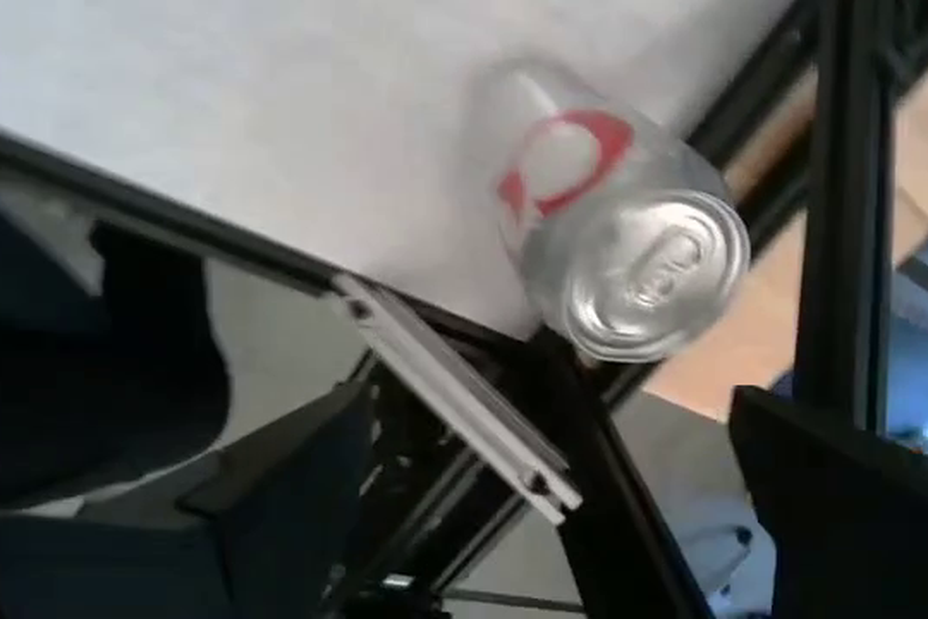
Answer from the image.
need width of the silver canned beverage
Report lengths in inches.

Looks like 2.3 inches.

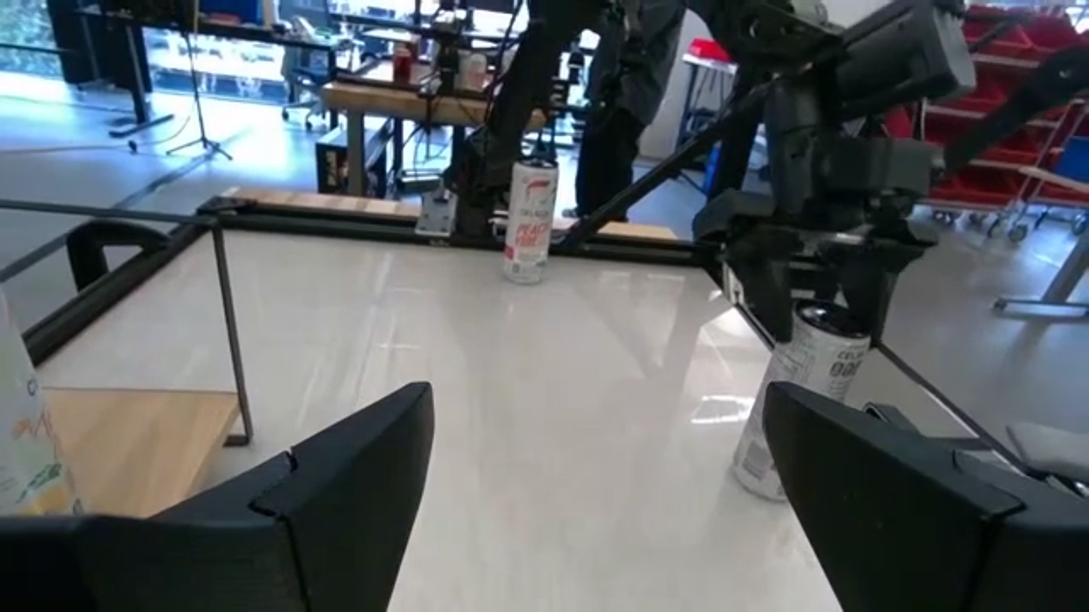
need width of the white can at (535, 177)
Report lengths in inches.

Looks like 2.2 inches.

